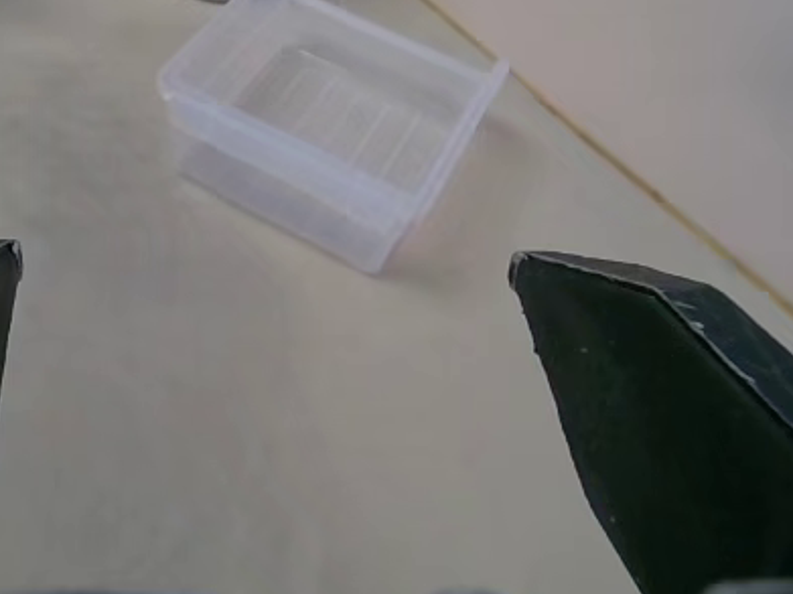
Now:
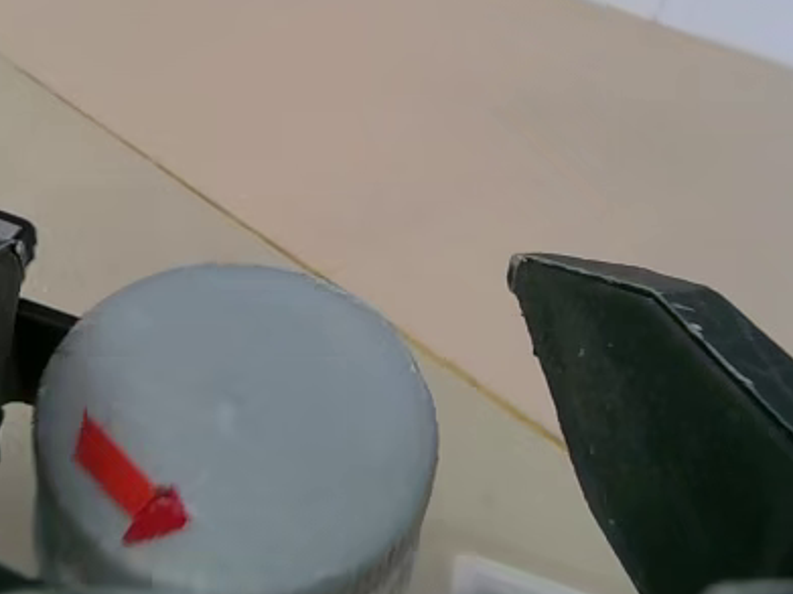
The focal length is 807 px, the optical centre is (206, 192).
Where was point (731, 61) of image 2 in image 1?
out of view
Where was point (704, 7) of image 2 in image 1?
out of view
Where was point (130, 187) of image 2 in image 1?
out of view
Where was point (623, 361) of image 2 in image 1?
on the gripper
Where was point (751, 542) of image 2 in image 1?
on the gripper
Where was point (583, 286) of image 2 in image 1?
on the gripper
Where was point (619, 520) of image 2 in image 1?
on the gripper
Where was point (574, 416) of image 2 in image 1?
on the gripper
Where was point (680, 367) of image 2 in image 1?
on the gripper
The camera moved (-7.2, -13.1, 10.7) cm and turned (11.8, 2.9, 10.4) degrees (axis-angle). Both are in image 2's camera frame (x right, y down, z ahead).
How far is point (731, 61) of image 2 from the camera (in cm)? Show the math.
In image 1: out of view, so can't triangulate
Depth by eye: about 55.2 cm
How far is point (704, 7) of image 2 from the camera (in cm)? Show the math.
In image 1: out of view, so can't triangulate
Depth by eye: about 56.7 cm
